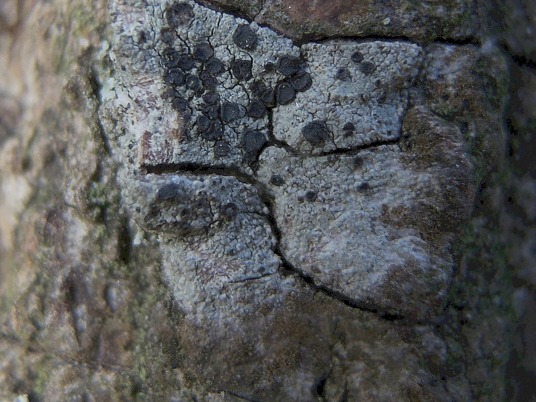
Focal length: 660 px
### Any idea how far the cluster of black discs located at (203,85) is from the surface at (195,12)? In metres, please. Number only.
0.003

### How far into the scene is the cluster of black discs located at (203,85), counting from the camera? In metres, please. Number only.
0.025

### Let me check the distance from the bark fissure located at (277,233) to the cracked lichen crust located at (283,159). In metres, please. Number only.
0.003

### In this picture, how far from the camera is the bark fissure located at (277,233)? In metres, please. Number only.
0.025

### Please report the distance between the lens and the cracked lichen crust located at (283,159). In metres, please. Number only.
0.025

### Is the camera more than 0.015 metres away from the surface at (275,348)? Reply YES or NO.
YES

